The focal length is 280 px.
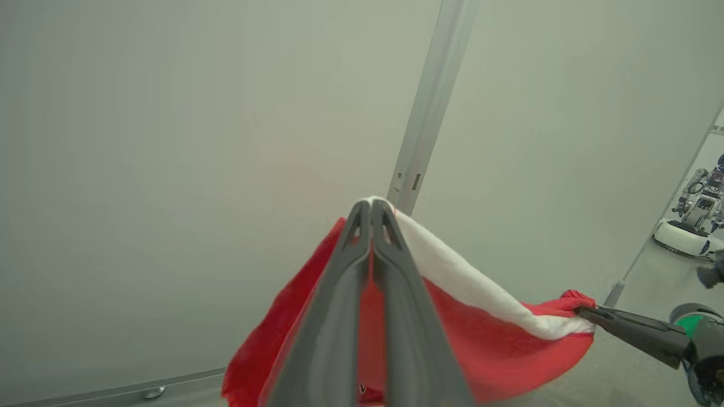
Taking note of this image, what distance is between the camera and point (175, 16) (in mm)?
311

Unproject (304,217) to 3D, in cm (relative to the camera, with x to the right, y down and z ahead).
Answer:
(-9.9, 4.0, 48.0)

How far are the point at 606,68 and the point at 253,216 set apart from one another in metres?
0.88

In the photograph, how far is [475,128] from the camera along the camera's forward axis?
57.2 cm

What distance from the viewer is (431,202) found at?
59.9 centimetres

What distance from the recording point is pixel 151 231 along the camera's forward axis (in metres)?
0.39

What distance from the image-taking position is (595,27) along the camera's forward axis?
0.59 meters

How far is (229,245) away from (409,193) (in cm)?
34.5

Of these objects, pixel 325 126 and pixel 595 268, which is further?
pixel 595 268

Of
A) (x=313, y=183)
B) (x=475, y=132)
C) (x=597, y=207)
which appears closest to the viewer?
(x=313, y=183)

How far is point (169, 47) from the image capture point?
31.9 centimetres

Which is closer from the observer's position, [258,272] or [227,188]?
[227,188]

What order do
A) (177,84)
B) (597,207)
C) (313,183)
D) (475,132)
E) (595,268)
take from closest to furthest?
(177,84) < (313,183) < (475,132) < (597,207) < (595,268)

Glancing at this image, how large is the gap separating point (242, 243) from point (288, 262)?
9.0 cm

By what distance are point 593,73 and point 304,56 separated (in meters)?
0.70

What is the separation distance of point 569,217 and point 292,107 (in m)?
0.87

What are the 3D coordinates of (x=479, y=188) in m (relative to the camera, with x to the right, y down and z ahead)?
(0.275, -0.016, 0.640)

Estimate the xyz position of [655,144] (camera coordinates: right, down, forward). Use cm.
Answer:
(95.8, -16.6, 84.9)

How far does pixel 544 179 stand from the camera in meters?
0.72

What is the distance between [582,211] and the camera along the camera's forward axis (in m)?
0.84

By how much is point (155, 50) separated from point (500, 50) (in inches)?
22.17

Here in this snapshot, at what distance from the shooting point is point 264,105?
0.39m
